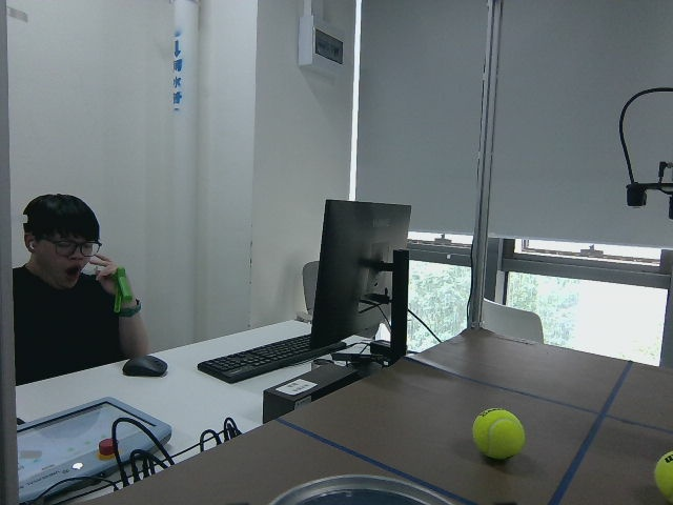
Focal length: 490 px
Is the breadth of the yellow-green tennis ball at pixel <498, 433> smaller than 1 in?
no
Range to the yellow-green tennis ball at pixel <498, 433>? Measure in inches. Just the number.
25.7
